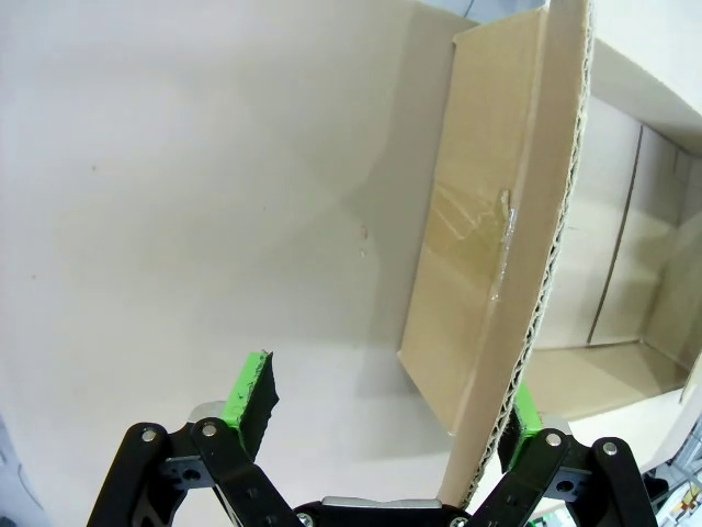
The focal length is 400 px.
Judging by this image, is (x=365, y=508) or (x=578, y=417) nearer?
(x=365, y=508)

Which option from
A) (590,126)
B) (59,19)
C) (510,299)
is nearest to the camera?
(510,299)

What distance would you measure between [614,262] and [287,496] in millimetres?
405

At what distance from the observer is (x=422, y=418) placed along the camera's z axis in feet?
1.158

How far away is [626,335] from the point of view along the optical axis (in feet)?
1.265

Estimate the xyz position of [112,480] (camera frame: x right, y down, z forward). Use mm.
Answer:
(-56, 50, 73)

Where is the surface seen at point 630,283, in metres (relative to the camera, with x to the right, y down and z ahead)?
(0.303, 0.016, 0.360)

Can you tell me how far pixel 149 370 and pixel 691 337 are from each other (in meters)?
0.538

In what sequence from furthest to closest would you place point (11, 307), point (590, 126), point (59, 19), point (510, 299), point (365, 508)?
point (590, 126) → point (11, 307) → point (59, 19) → point (510, 299) → point (365, 508)

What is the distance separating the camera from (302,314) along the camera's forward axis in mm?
287

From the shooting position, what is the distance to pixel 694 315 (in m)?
0.325

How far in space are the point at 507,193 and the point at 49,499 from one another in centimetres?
50.8

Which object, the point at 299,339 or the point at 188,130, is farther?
the point at 299,339

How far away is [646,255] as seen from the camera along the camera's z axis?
1.162ft

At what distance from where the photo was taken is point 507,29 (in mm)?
180

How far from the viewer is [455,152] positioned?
0.240 metres

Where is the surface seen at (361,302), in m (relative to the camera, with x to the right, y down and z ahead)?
(0.007, 0.024, 0.295)

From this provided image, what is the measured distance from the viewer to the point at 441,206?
0.257 metres

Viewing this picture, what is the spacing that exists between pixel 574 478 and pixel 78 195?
11.70 inches

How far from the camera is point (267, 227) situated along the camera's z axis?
26.1 cm

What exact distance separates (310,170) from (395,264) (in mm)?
92

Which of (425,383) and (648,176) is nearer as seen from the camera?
(425,383)

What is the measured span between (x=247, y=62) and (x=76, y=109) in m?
0.119
